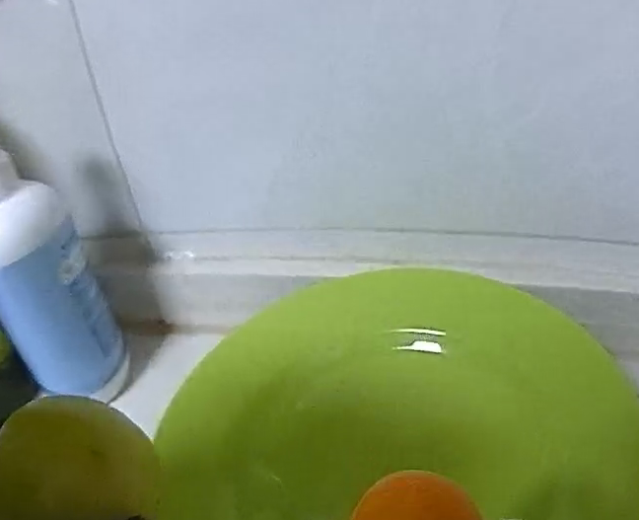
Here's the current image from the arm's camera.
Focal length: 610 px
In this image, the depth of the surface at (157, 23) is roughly 28.3 cm.
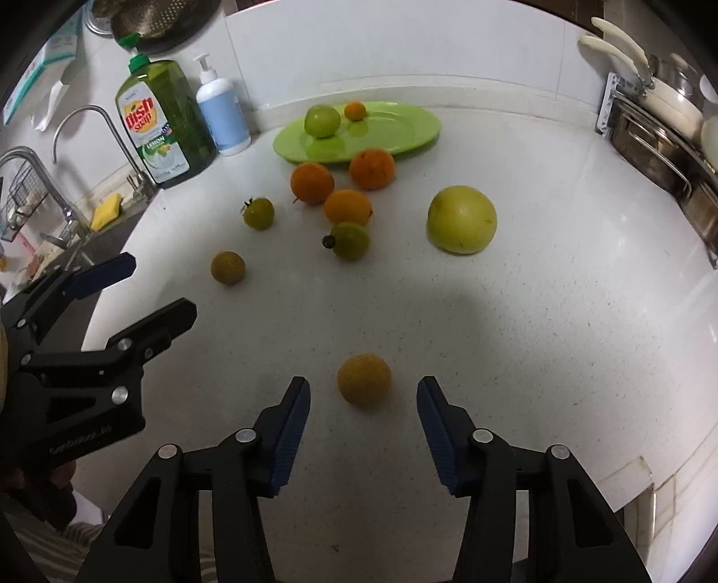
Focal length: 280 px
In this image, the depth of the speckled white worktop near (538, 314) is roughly 16.2 cm.
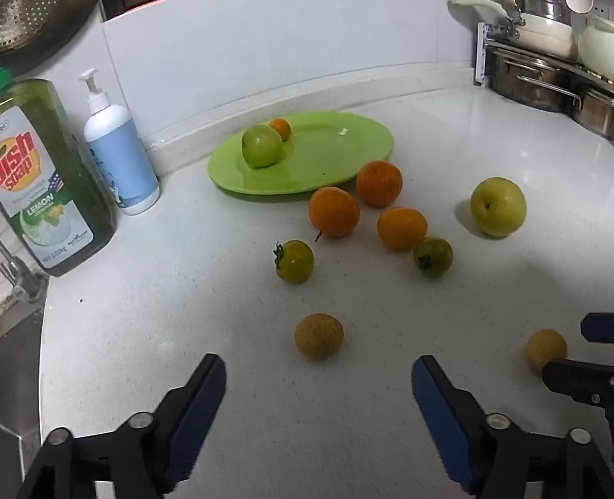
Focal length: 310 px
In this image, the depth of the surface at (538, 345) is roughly 13.7 cm.
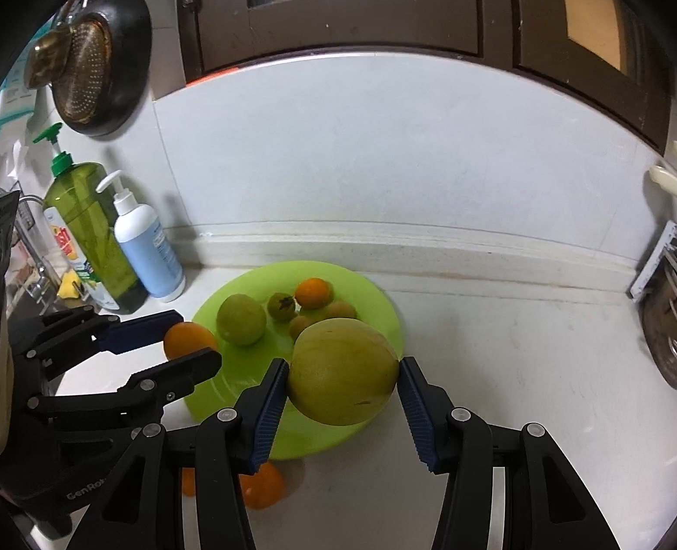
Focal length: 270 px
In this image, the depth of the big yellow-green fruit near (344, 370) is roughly 9.9 cm.
